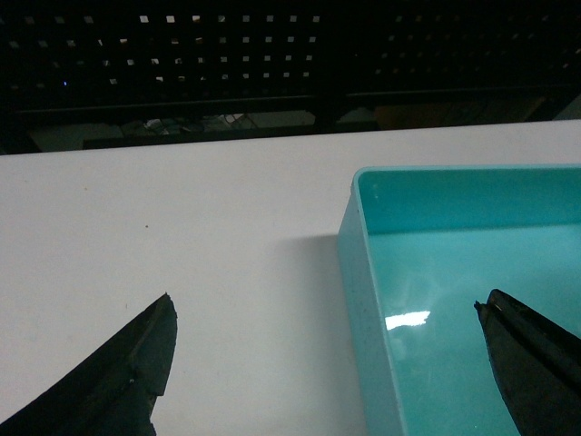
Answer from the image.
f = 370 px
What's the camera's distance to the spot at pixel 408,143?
450 millimeters
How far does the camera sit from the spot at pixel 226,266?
315 millimeters
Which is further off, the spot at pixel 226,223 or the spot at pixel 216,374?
the spot at pixel 226,223
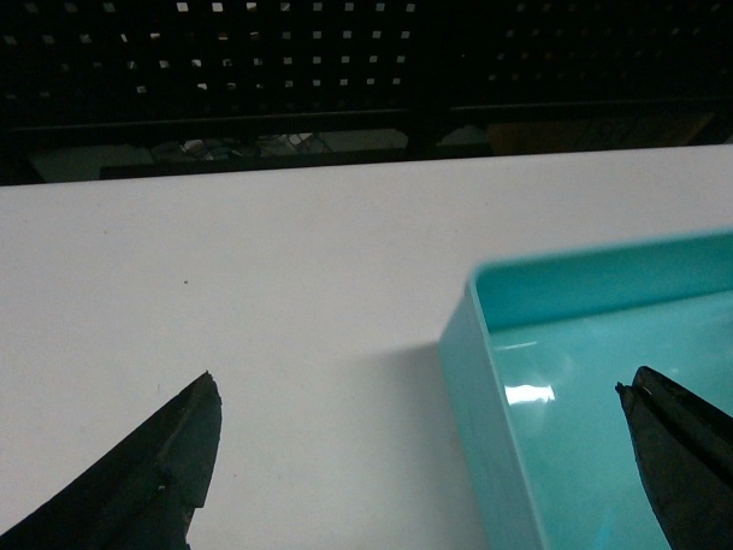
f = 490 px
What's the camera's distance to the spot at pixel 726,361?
338 millimeters
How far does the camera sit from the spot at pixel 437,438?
288 millimeters
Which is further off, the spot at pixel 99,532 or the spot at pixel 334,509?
the spot at pixel 334,509
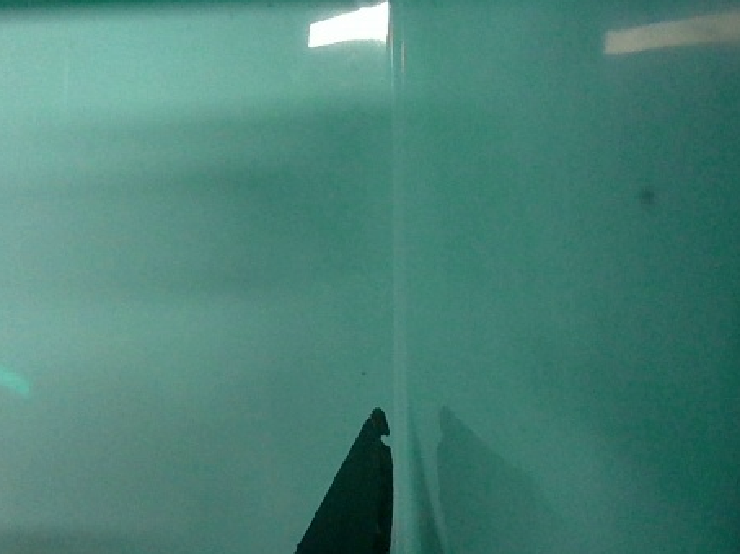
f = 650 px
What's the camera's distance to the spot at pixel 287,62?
121 millimeters
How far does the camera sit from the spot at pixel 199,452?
134 millimeters
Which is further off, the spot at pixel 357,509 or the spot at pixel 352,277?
the spot at pixel 352,277
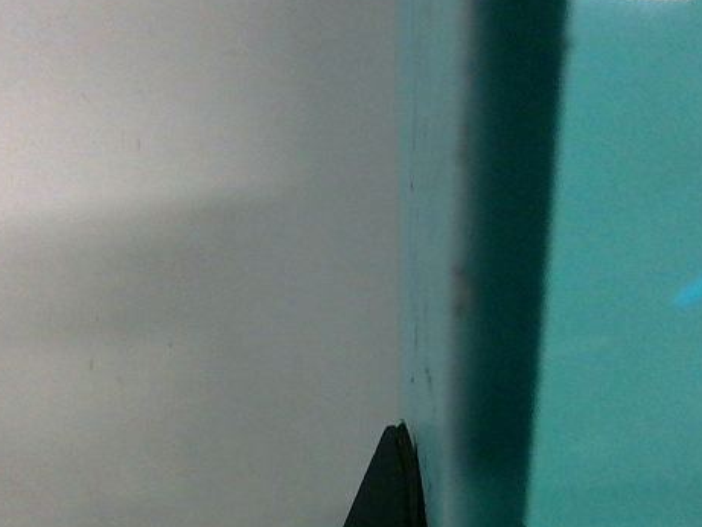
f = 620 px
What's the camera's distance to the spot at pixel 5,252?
144 millimeters
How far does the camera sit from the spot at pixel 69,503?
152 millimeters
